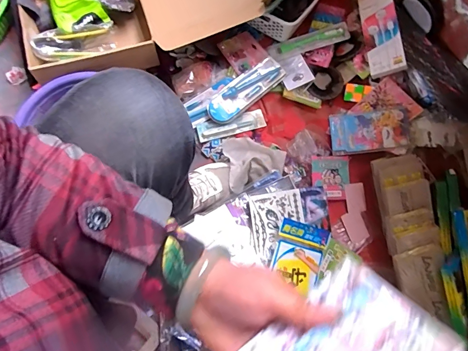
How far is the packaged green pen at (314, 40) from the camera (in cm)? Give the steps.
Opposite edges: (270, 55), (348, 29)
True size across the line of sight: about 20.2 cm
Apparent size = sqrt((348 - 270)^2 + (55 - 29)^2) = 82 px
Focal length: about 340 px
Distance from the camera = focal length * true size / apparent size = 340 * 20.2 / 82 = 83.8 cm
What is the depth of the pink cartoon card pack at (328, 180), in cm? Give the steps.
Opposite edges: (331, 155), (331, 200)
True size across the line of sight: about 10.2 cm
Apparent size = 200 - 155 = 45 px
Distance from the camera = focal length * true size / apparent size = 340 * 10.2 / 45 = 77.1 cm
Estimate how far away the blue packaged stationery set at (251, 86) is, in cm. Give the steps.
Opposite edges: (210, 118), (278, 63)
True size across the line of sight: about 20.7 cm
Apparent size = sqrt((278 - 210)^2 + (118 - 63)^2) = 87 px
Distance from the camera = focal length * true size / apparent size = 340 * 20.7 / 87 = 80.9 cm
